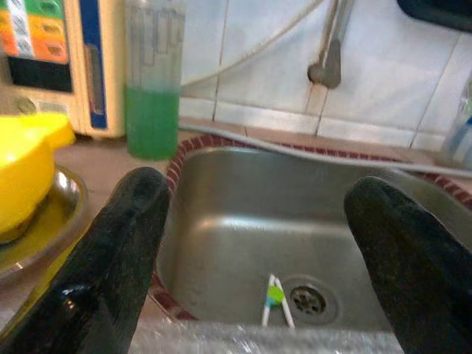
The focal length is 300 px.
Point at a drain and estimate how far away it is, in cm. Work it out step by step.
Pixel: (313, 302)
Endpoints: (304, 276), (320, 324)
Size in pixels = sqrt((320 - 304)**2 + (324 - 276)**2) = 51 px
True size ~ 7.3 cm
Depth = focal length * true size / size in pixels = 300 * 7.3 / 51 = 42.9 cm
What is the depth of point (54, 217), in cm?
21.5
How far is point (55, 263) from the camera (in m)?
0.062
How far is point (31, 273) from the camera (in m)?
0.177
